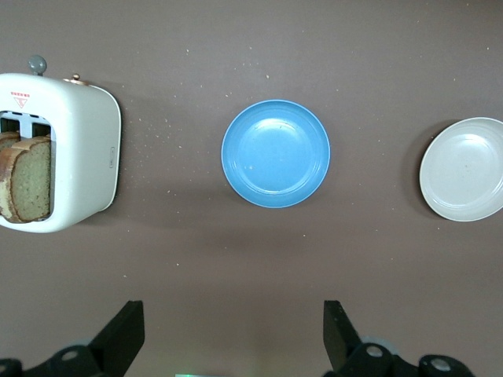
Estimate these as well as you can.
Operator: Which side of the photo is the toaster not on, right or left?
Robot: right
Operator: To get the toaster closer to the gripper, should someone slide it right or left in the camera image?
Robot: right
